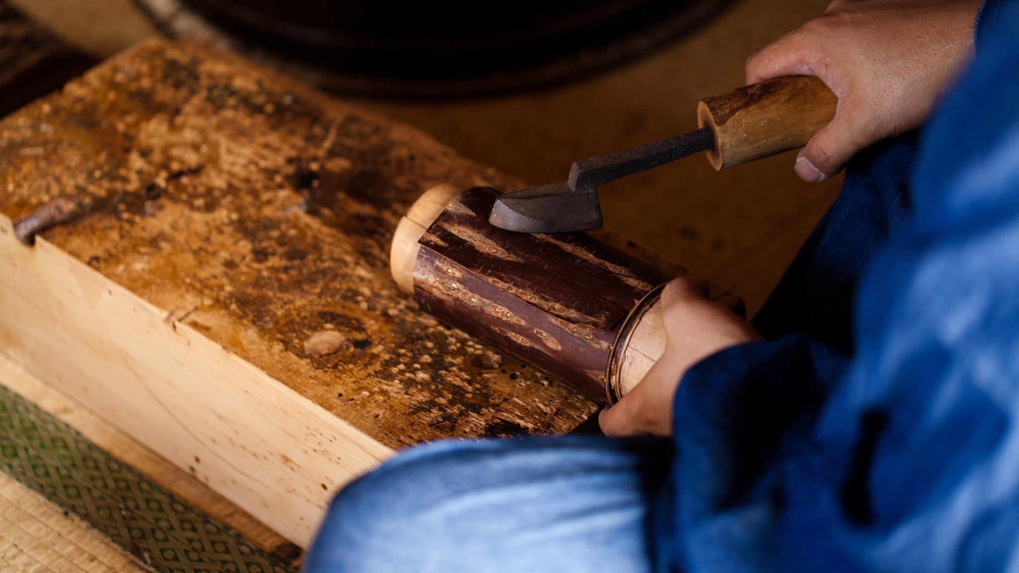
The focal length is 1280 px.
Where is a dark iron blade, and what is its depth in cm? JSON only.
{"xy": [584, 187], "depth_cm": 65.3}
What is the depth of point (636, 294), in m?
0.650
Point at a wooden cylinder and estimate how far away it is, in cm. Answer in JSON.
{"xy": [534, 293], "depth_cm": 65.9}
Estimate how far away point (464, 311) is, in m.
0.681
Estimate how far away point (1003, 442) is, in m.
0.435
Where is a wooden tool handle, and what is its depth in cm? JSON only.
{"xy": [765, 118], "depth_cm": 64.9}
